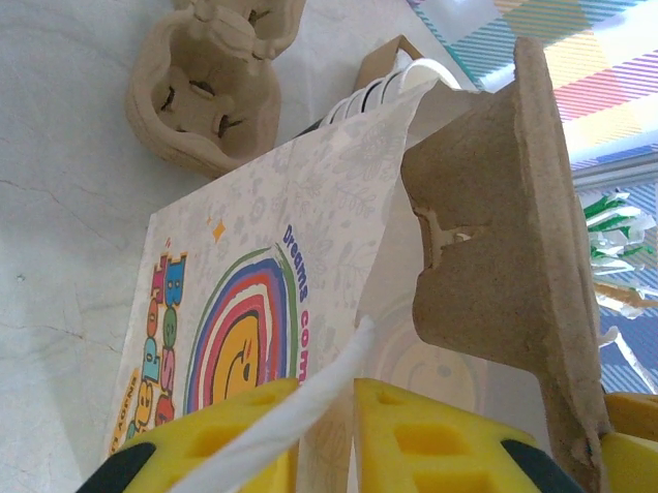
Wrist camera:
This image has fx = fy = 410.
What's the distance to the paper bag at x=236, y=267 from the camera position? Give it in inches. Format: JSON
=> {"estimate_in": 6.6}
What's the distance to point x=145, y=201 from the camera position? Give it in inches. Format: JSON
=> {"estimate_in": 12.5}
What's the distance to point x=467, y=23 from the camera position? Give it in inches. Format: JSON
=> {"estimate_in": 24.4}
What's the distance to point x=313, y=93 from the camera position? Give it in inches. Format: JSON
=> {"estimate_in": 17.5}
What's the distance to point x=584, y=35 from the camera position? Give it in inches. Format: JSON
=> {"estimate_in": 23.5}
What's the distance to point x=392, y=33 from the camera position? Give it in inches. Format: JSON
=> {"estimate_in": 21.7}
